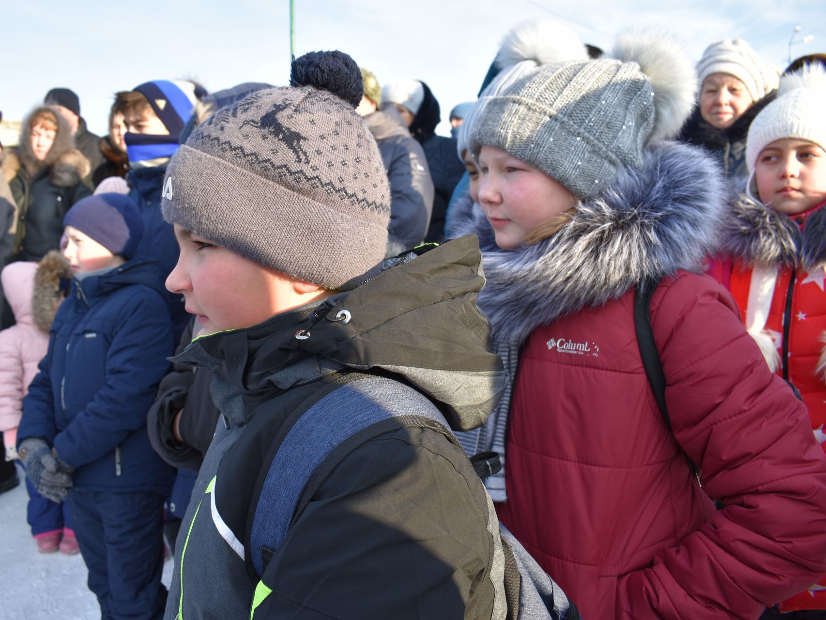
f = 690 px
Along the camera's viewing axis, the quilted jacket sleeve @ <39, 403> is 1.501 m out.
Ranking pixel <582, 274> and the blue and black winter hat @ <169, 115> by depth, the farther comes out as the blue and black winter hat @ <169, 115>.
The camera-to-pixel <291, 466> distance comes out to 0.663 m.
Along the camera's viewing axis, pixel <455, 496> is 0.661 m out.
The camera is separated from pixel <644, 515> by 0.925 m.
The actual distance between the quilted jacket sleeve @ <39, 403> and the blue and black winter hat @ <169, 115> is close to 0.753 m.
